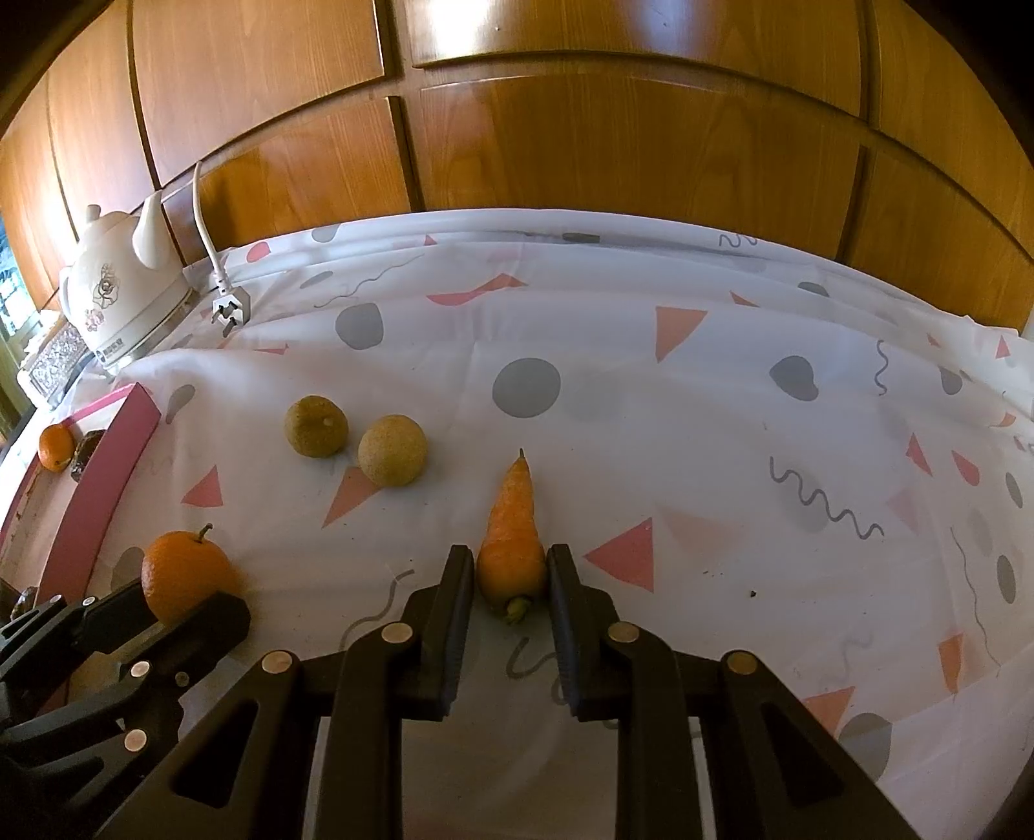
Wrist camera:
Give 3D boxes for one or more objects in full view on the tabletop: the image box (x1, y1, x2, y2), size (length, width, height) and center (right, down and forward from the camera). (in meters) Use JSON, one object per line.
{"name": "brown round fruit", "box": [357, 415, 427, 487], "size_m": [0.024, 0.023, 0.017], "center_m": [-0.045, 0.013, 0.143]}

